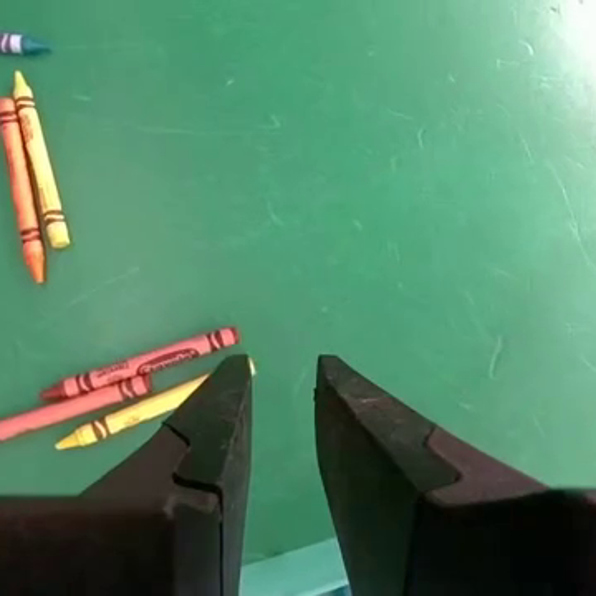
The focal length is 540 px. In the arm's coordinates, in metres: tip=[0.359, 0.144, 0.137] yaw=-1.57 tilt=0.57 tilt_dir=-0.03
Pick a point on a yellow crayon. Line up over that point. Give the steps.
Yellow crayon: at (52, 216)
Going straight down, the gripper lands at: (257, 399)
Offset right in the picture ~ -0.095 m
Offset up in the picture ~ 0.082 m
Picture right, in the arm's axes = (cos(yaw), sin(yaw)) = (cos(-1.57), sin(-1.57)) = (0.001, -1.000)
Picture up, in the arm's axes = (-sin(yaw), cos(yaw)) = (1.000, 0.001)
Move = offset right * picture right + offset up * picture up = -0.095 * (0.001, -1.000) + 0.082 * (1.000, 0.001) = (0.082, 0.095) m
Target = tip + move = (0.359, 0.144) + (0.082, 0.095) = (0.441, 0.239) m
Distance to move = sqrt(0.082**2 + 0.095**2) = 0.125 m
Lined up before the move (within 0.02 m)? 0.125 >= 0.02, so no
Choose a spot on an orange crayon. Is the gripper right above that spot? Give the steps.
Orange crayon: at (7, 110)
Going straight down, the gripper lands at: (257, 399)
Offset right in the picture ~ -0.120 m
Offset up in the picture ~ 0.134 m
Picture right, in the arm's axes = (cos(yaw), sin(yaw)) = (cos(-1.57), sin(-1.57)) = (0.001, -1.000)
Picture up, in the arm's axes = (-sin(yaw), cos(yaw)) = (1.000, 0.001)
Move = offset right * picture right + offset up * picture up = -0.120 * (0.001, -1.000) + 0.134 * (1.000, 0.001) = (0.134, 0.120) m
Target = tip + move = (0.359, 0.144) + (0.134, 0.120) = (0.493, 0.264) m
Distance to move = sqrt(0.134**2 + 0.120**2) = 0.180 m
Lined up (within 0.02 m)? 0.180 >= 0.02, so no
